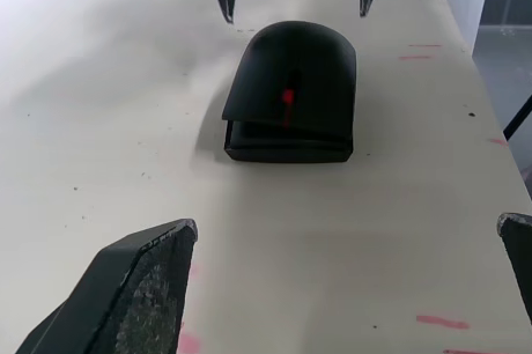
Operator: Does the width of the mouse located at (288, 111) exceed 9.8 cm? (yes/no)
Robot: No
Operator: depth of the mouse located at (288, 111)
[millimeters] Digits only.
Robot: 205
